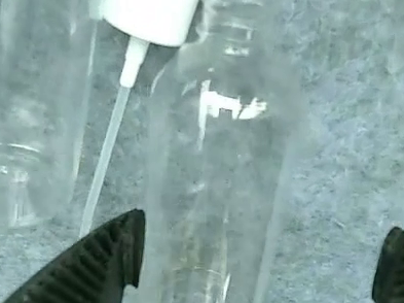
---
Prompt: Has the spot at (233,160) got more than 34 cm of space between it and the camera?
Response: No

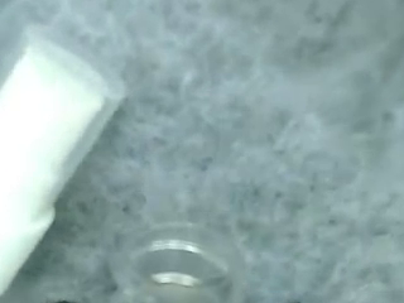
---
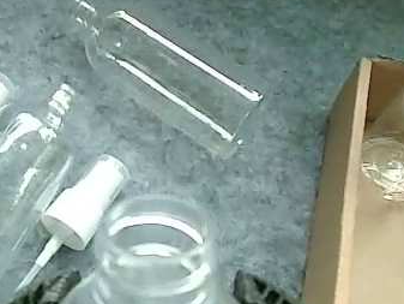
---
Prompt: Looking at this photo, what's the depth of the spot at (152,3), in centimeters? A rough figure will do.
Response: 33

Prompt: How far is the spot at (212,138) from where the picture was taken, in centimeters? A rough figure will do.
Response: 28

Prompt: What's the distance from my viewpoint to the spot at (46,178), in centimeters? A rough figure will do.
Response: 25

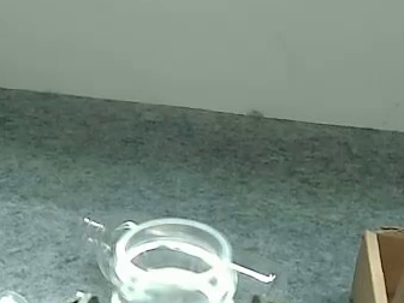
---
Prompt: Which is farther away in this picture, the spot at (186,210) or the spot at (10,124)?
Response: spot at (10,124)

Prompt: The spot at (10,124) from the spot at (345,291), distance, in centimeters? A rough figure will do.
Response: 29

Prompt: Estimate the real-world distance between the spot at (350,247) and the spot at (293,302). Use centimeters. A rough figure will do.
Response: 6

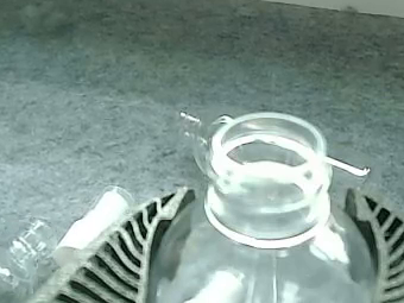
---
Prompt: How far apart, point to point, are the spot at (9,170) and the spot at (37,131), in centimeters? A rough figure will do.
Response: 3

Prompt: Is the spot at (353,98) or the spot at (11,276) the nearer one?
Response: spot at (11,276)

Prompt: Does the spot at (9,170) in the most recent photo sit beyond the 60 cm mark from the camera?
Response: No

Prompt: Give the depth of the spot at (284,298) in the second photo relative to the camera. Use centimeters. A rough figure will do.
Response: 11

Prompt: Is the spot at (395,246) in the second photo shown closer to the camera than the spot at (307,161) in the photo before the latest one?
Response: Yes

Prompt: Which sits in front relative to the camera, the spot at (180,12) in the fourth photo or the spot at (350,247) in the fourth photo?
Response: spot at (350,247) in the fourth photo

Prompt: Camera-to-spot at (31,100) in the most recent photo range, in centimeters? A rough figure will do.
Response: 36

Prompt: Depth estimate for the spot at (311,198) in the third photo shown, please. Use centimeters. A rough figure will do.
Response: 27

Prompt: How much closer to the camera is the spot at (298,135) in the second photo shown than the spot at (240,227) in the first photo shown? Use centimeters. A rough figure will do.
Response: 7

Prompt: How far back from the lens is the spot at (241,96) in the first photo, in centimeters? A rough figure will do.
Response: 14

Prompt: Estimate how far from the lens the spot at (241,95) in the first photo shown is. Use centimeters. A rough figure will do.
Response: 14

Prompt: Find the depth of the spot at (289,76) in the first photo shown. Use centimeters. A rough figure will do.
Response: 14

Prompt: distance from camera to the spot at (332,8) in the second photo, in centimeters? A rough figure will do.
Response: 9

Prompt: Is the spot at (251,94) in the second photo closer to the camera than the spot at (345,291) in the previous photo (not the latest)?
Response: Yes

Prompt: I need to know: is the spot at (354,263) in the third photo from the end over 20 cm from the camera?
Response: Yes

